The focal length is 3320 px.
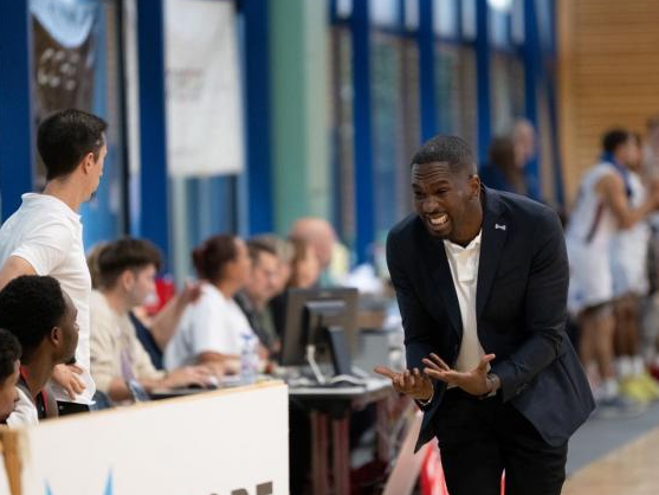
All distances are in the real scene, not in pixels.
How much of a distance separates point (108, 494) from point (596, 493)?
8.41 m

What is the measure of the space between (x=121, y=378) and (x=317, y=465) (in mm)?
1156

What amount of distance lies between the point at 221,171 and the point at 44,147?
12.0m

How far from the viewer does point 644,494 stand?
49.0 ft

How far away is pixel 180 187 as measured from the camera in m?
20.6

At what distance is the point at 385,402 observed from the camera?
14157 millimetres

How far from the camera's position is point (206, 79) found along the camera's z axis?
2056 cm

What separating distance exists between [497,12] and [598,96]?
205 cm

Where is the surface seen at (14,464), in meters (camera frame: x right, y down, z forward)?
(-0.59, 0.41, 6.19)

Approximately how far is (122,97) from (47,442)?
40.6 ft

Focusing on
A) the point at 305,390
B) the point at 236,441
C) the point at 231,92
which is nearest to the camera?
the point at 236,441

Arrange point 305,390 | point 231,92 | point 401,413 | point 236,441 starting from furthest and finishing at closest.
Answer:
1. point 231,92
2. point 401,413
3. point 305,390
4. point 236,441

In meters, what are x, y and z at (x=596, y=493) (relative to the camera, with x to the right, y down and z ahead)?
(1.21, 1.11, 14.99)

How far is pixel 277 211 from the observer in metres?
22.3

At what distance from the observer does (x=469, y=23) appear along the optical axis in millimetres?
34428

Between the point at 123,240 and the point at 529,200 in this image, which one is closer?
the point at 529,200

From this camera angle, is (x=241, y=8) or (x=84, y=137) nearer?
(x=84, y=137)

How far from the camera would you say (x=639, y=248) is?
22102 mm

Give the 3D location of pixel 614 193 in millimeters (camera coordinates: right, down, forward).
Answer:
(1808, -341, 21024)

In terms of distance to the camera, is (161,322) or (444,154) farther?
(161,322)

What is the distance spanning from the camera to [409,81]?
30557 millimetres

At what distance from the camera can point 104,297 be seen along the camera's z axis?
489 inches

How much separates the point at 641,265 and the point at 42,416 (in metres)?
13.9
